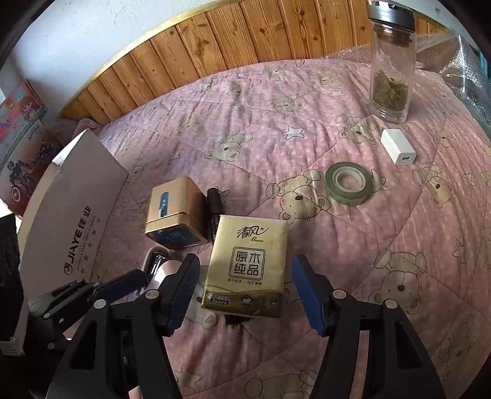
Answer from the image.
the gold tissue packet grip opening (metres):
0.052
